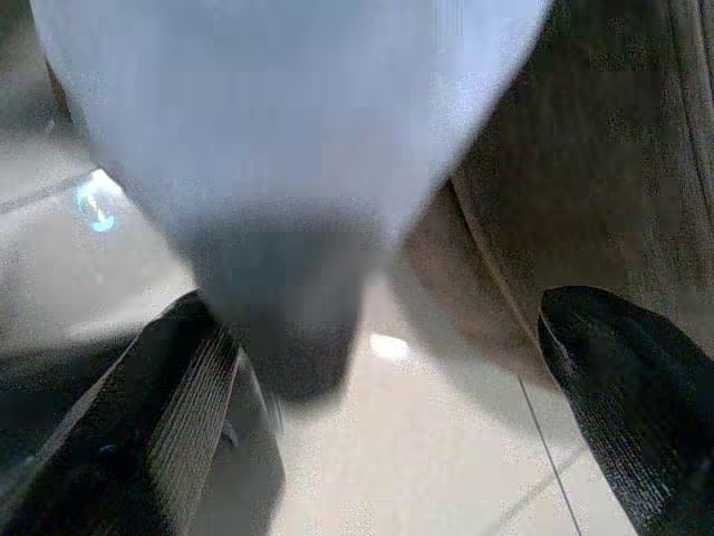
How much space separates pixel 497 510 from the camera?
0.57 m

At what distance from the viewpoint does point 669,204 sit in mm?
170

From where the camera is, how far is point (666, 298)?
0.631 ft

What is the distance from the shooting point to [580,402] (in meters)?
0.09

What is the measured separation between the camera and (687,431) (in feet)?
0.20

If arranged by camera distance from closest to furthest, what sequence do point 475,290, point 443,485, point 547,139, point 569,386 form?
point 569,386, point 547,139, point 475,290, point 443,485

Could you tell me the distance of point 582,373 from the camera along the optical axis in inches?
3.37

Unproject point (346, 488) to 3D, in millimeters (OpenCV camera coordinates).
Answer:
(-11, 240, 484)

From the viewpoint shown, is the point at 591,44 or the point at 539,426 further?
the point at 539,426

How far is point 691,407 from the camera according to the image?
2.43 inches

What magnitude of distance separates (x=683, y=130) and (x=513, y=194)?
0.291 feet

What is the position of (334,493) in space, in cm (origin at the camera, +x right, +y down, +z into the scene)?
(-2.3, 24.2, 47.7)

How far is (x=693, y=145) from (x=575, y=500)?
0.63 m

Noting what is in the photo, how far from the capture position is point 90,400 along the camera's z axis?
0.207 ft

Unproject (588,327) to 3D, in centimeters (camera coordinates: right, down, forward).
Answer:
(4.2, 1.2, 8.2)

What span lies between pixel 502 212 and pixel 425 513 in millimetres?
423

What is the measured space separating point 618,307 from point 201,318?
0.07 meters

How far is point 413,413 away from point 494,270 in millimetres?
276

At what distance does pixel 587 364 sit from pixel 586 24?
14.0cm

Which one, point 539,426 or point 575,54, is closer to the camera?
point 575,54

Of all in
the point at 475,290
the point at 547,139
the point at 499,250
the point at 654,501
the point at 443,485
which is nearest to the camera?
the point at 654,501

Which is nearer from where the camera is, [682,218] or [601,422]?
[601,422]

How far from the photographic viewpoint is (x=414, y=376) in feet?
1.69
